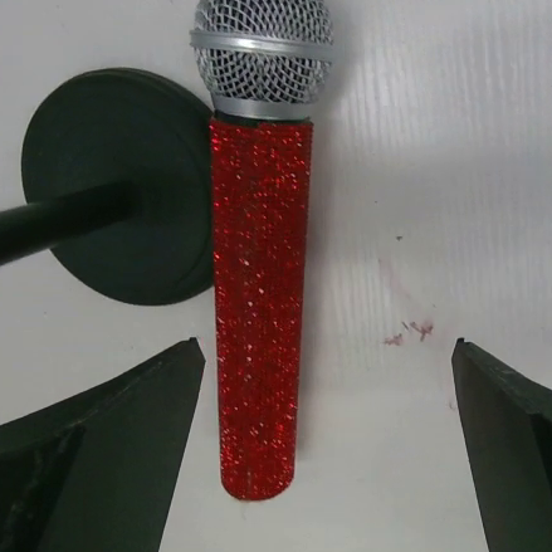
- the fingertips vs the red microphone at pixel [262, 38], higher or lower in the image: lower
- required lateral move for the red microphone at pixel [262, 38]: left
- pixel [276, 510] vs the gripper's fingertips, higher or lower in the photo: lower
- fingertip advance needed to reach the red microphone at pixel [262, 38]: 0.081 m
